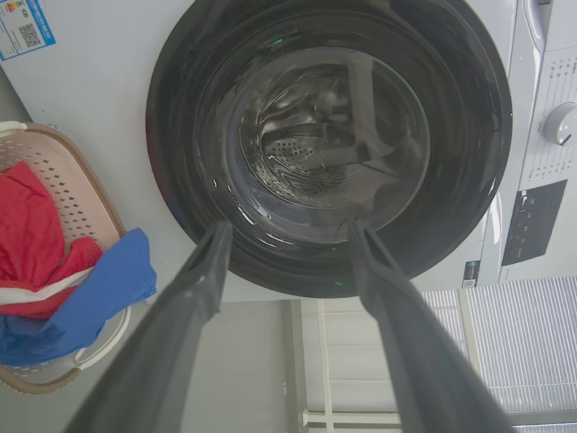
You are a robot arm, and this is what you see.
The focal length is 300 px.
Q1. Camera-to-point (9, 47) range? Give it in cm. Leave out the unit.
A1. 42

Q2. How far into the scene is the door @ (461, 121), counting from the camera? Give it in cm. Leave out the unit.
A2. 35

Q3. Point (258, 16) and point (96, 348): which one is nearer to the camera?
A3. point (258, 16)

Q4. distance point (463, 97) and the door @ (461, 121)
Give it in cm. Leave out the unit.
A4. 3

Q5. Do you think point (463, 189) or point (463, 97) is closer to the camera?
A5. point (463, 97)

Q6. What depth does the camera see point (424, 145) at? Give it in cm. Leave out the unit.
A6. 40

Q7. Let me know whether point (12, 141) is farther from the camera than 70 cm. Reply YES or NO.
A7. NO.

